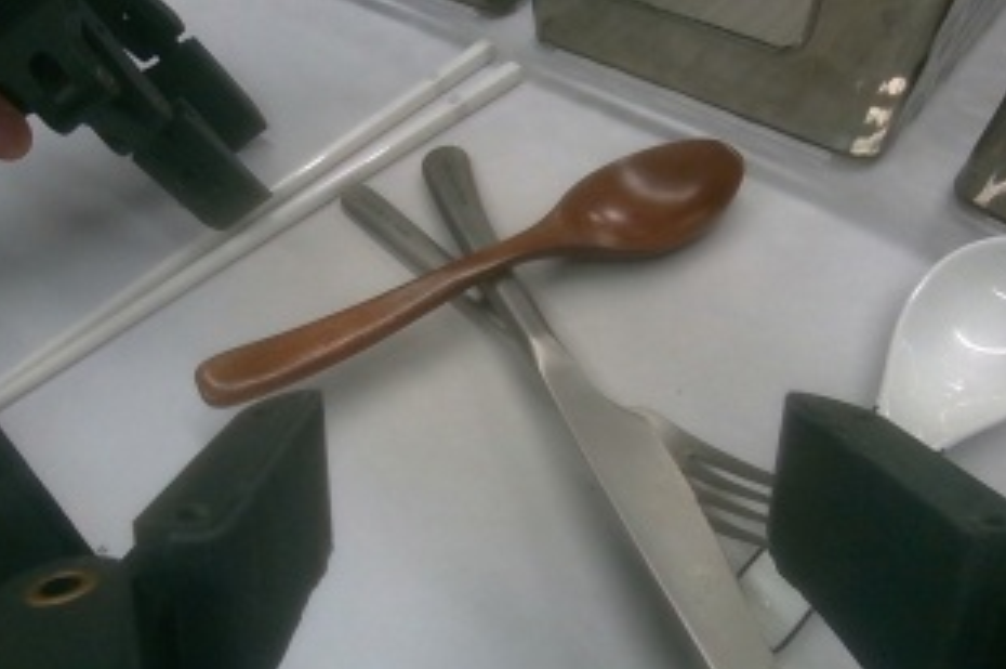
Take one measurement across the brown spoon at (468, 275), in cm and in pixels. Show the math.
Actual size ≈ 17.7 cm
Opposite edges: (198, 384), (740, 167)
Size in pixels = sqrt((740 - 198)^2 + (384 - 167)^2) = 584 px
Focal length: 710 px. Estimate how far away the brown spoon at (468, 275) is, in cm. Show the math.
Depth = focal length * actual size / size in pixels = 710 * 17.7 / 584 = 21.5 cm
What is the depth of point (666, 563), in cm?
15.6
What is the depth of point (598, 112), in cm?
27.2
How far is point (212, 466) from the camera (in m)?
0.08
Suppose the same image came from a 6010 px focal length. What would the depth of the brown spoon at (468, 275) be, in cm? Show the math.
Depth = focal length * actual size / size in pixels = 6010 * 17.7 / 584 = 182.2 cm
